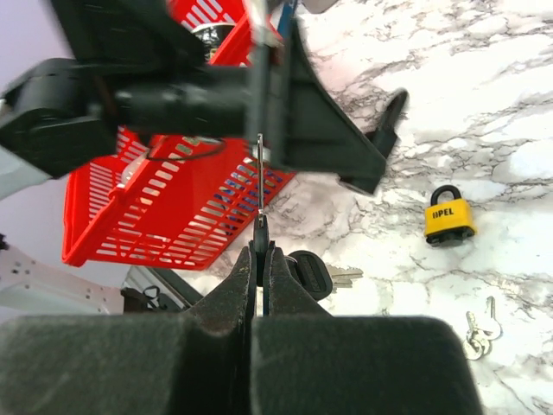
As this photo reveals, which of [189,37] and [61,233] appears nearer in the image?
[189,37]

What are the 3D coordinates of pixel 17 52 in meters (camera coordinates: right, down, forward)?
(-0.485, -0.291, 0.623)

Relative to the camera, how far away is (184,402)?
1.60 inches

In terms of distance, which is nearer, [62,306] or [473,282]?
[473,282]

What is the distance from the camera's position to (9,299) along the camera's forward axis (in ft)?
1.319

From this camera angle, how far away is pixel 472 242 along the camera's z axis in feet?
1.177

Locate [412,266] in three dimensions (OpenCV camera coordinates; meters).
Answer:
(0.155, 0.066, 0.392)

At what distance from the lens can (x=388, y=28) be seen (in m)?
0.553

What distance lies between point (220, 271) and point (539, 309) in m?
0.467

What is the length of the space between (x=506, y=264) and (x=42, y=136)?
41.5 centimetres

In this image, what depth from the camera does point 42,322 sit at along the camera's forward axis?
0.034 meters

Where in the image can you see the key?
[261,227]

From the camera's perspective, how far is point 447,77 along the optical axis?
44.8 cm

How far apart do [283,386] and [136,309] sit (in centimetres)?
59.4

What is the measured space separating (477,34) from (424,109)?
11.6 cm

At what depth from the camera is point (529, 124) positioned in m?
0.361

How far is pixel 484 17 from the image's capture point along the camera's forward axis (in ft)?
1.450

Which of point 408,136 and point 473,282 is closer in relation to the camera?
point 473,282
